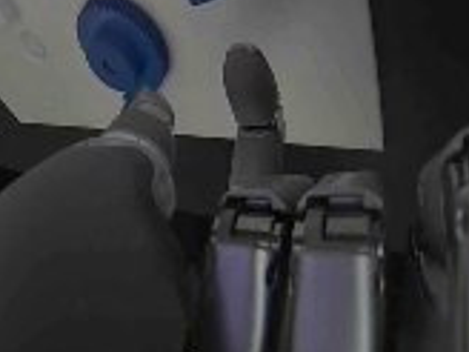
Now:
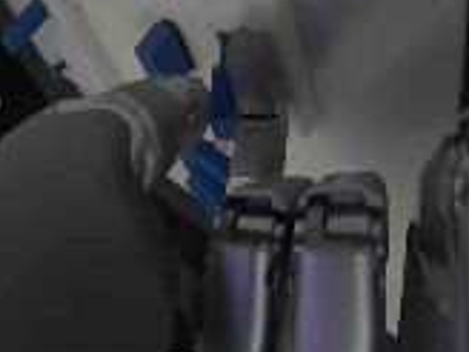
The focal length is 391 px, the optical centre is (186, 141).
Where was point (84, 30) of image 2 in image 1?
out of view
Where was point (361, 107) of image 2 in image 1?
out of view
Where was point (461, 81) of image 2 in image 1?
out of view
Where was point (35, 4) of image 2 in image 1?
out of view
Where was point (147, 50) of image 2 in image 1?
out of view
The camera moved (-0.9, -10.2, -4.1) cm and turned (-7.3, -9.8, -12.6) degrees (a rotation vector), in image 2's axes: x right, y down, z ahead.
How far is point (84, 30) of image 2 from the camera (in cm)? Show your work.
In image 1: out of view, so can't triangulate
Estimated depth: about 27.0 cm
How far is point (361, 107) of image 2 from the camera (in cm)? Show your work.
In image 1: out of view, so can't triangulate
Estimated depth: about 12.5 cm
